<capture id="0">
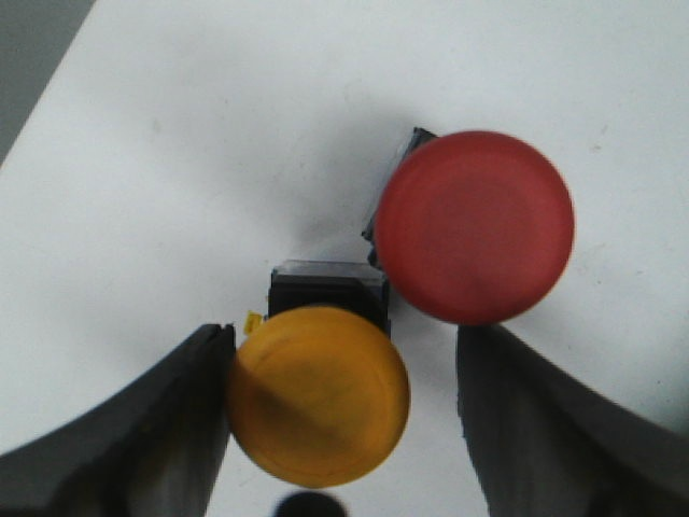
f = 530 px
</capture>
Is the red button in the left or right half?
right
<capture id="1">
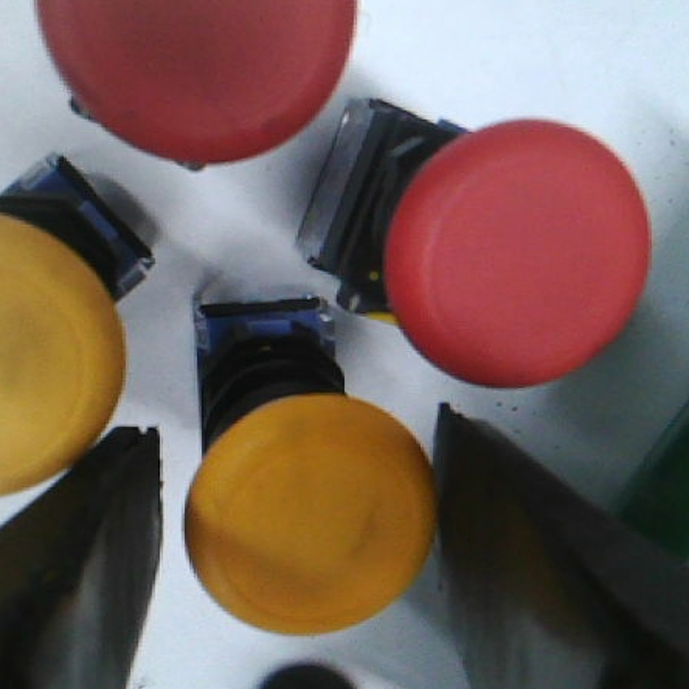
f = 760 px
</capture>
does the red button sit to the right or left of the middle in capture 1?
right
